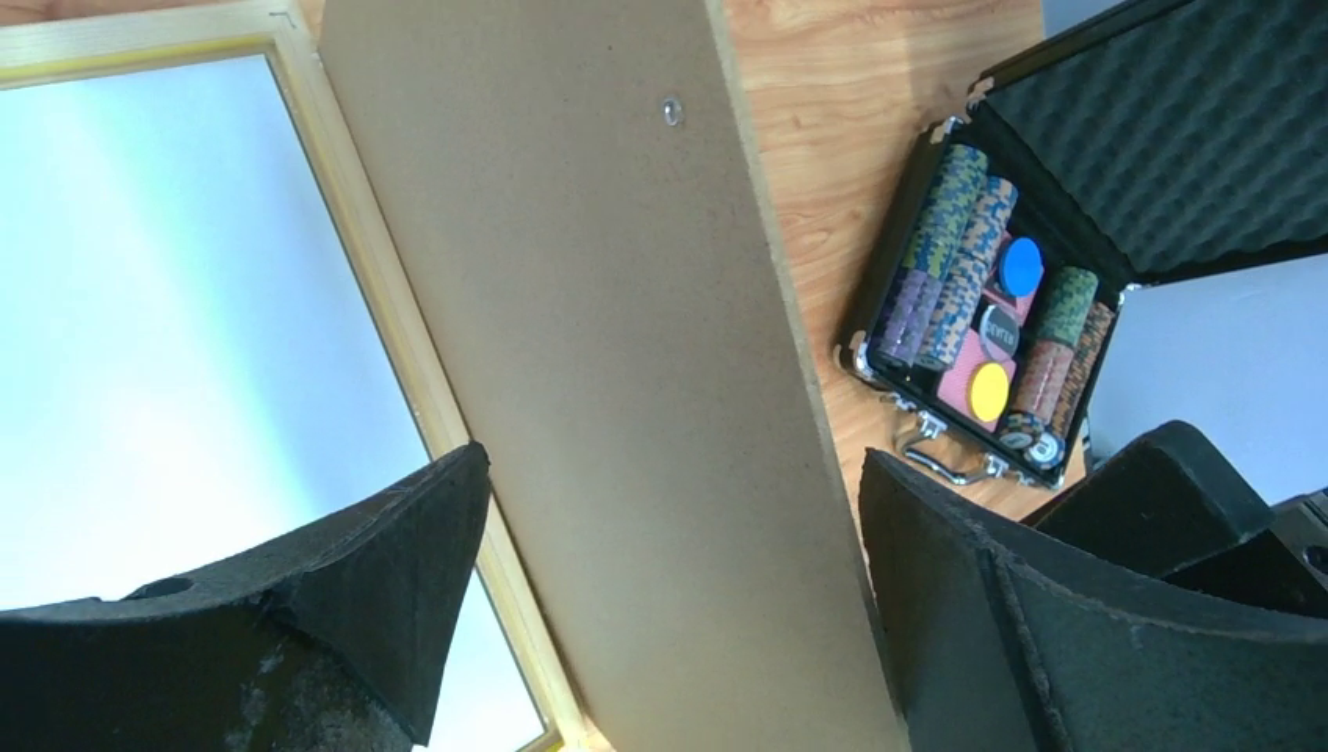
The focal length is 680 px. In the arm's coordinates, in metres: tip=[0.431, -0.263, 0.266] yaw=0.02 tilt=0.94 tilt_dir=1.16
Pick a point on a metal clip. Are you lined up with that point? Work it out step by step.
Metal clip: at (929, 430)
Spot straight below the gripper: (445, 385)
Gap right in the image ≈ 0.359 m
Gap up in the image ≈ -0.043 m
Image right, in the arm's axes = (cos(yaw), sin(yaw)) = (cos(0.02), sin(0.02)) = (1.000, 0.020)
Image up, in the arm's axes = (-sin(yaw), cos(yaw)) = (-0.020, 1.000)
Move = gap right × image right + gap up × image up = 0.359 × (1.000, 0.020) + (-0.043) × (-0.020, 1.000) = (0.360, -0.036) m
New position = tip + move = (0.431, -0.263) + (0.360, -0.036) = (0.791, -0.299) m
Length of the move = √(0.360² + (-0.036)²) = 0.362 m
Lined up (within 0.02 m)? 0.362 ≥ 0.02, so no
